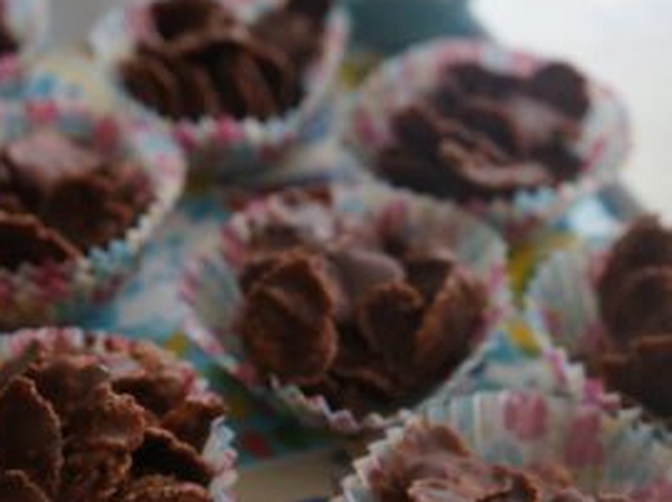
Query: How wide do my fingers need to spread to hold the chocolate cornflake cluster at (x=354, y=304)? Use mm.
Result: 49
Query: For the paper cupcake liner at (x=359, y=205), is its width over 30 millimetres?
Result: yes
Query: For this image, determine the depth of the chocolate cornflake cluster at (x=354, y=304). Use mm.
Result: 414
